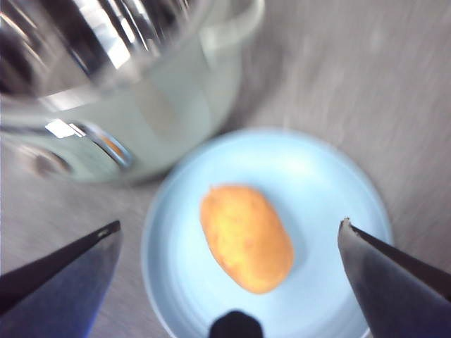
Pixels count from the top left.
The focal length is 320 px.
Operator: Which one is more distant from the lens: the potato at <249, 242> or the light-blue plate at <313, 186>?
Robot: light-blue plate
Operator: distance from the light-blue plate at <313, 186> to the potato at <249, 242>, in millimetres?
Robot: 100
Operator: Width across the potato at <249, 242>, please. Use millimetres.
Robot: 57
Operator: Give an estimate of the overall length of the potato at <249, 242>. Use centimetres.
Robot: 9
